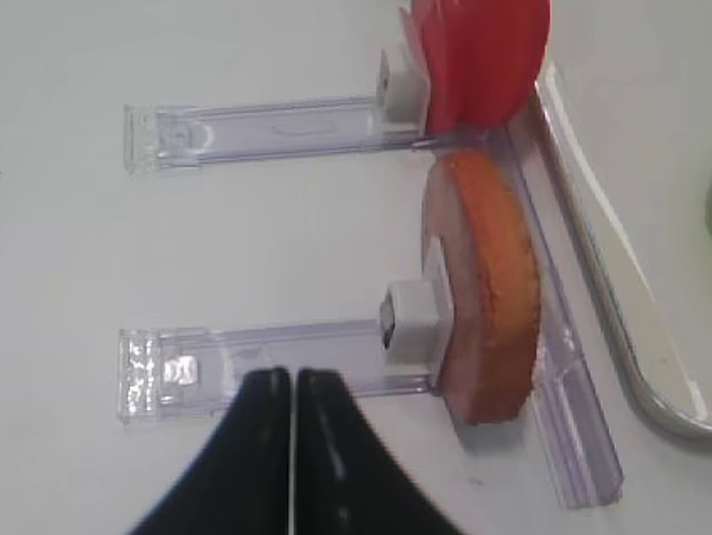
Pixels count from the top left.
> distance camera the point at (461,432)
Approximately 33.2cm.
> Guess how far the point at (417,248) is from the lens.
Approximately 37.5cm.
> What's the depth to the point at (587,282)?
Approximately 36.9cm.
